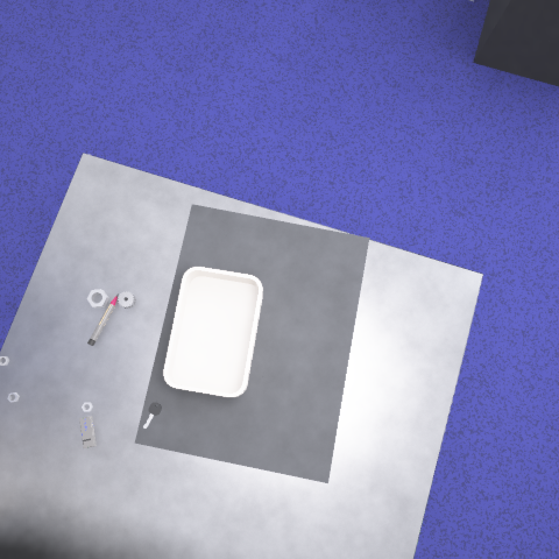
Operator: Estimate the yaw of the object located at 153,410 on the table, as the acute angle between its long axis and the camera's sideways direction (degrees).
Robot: 62 degrees
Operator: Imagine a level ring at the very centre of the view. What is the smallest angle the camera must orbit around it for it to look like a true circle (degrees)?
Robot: 12 degrees
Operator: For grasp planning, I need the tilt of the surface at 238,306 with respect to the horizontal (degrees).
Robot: 0 degrees
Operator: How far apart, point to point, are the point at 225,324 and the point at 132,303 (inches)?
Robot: 7 inches
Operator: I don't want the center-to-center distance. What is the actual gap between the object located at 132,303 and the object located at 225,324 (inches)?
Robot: 3 inches
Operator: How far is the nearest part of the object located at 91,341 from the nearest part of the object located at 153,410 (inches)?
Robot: 6 inches
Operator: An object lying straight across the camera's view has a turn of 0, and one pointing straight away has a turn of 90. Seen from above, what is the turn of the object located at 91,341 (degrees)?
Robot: 64 degrees
